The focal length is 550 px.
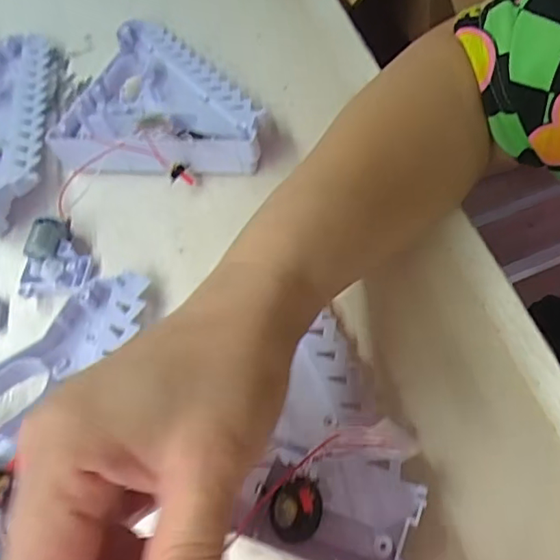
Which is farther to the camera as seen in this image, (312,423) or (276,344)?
(312,423)

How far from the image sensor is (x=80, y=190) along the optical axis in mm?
379

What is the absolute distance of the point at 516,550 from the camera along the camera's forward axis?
0.217 m

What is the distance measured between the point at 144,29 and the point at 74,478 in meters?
0.398

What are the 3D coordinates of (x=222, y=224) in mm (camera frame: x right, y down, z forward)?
(-33, -34, 351)

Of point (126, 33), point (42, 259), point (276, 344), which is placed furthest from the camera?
point (126, 33)

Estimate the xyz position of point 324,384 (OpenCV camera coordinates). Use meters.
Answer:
(0.023, 0.050, 0.262)

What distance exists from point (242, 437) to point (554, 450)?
0.157 m

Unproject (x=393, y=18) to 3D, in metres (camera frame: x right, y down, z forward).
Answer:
(0.110, -0.249, 0.509)

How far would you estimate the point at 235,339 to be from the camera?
17.4cm

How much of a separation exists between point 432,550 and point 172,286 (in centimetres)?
19.9

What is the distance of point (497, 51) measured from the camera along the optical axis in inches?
10.36

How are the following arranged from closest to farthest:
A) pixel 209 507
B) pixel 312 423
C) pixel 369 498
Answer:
pixel 209 507
pixel 369 498
pixel 312 423

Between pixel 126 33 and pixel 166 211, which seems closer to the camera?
pixel 166 211

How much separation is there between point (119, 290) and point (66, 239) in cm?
6.0

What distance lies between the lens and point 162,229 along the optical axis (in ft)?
1.164

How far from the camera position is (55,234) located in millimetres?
353

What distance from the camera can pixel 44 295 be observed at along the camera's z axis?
1.134 feet

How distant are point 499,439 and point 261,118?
0.243 meters

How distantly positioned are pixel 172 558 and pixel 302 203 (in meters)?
0.130

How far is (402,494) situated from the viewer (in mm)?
225

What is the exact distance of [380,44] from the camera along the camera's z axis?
1.767ft

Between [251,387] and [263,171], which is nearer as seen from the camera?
[251,387]
